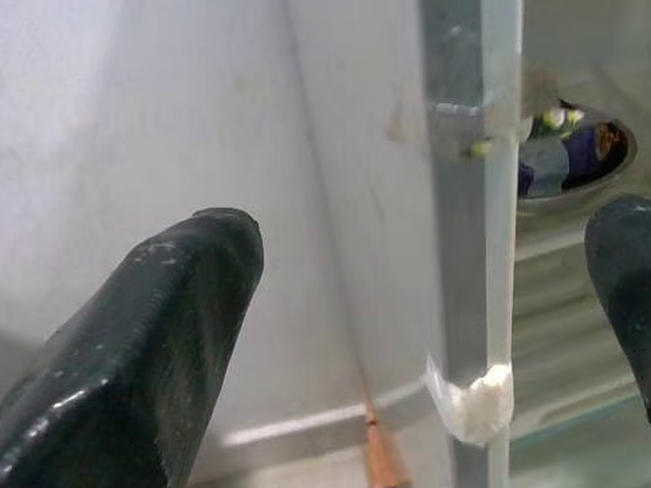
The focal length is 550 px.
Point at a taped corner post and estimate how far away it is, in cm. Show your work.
Location: (474, 413)
Edges: (433, 400), (514, 407)
Span in the image = √((514 − 433)² + (407 − 400)²) = 81 px
True span ≈ 3.8 cm
Distance = focal length × true span / span in the image = 550 × 3.8 / 81 = 25.8 cm
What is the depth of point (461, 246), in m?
0.202
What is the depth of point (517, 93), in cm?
17.1
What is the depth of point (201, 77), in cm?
56.0
